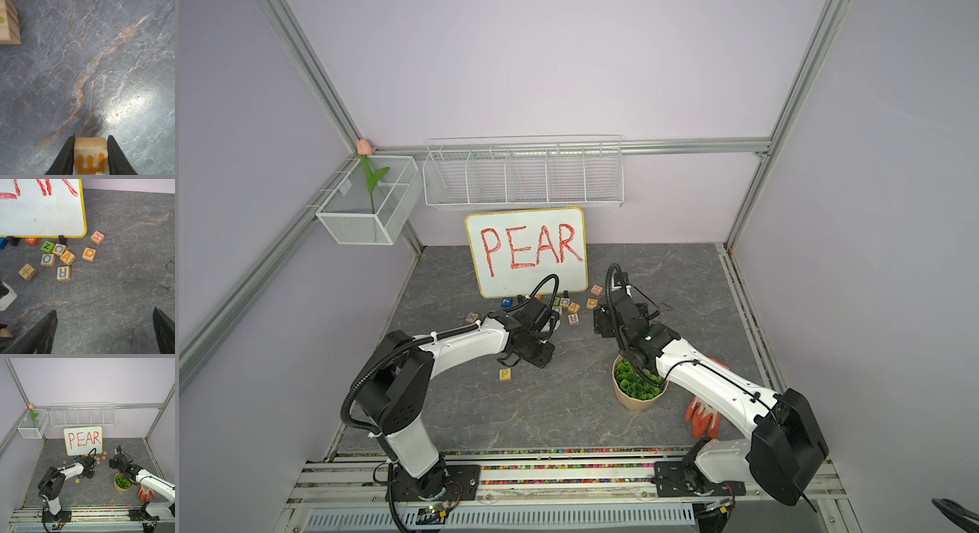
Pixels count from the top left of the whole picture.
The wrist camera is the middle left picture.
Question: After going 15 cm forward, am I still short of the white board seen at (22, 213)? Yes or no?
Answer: Yes.

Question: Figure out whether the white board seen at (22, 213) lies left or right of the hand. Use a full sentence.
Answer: In the photo, the white board seen at (22, 213) is found to the left of the gripper.

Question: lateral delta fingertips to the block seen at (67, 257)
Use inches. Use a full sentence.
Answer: The horizontal offset in the image from the tool tip to the block seen at (67, 257) is 4.1 in to the left.

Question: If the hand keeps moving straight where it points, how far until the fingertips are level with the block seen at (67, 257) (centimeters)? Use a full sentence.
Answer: The block seen at (67, 257) lies ahead of the gripper tips, along the gripper axis, by 20.8 cm.

